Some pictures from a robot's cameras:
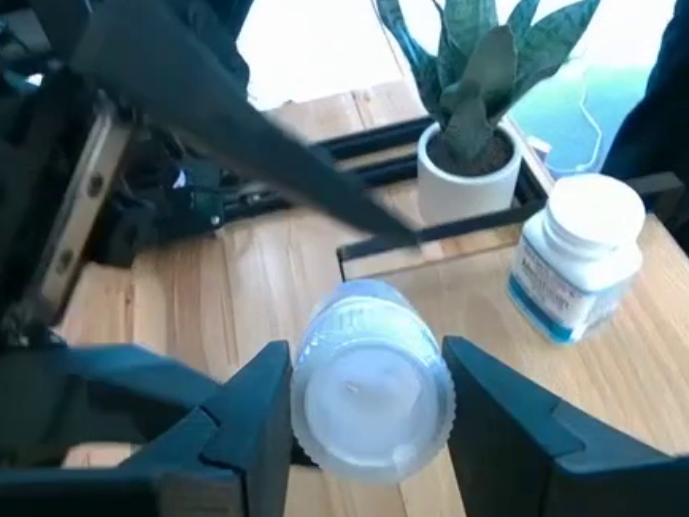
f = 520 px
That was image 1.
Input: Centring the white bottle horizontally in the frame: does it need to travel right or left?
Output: left
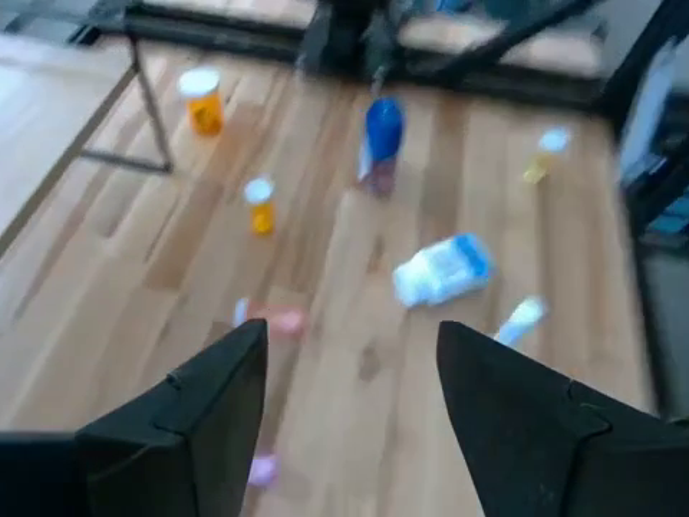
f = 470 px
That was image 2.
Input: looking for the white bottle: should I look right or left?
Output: right
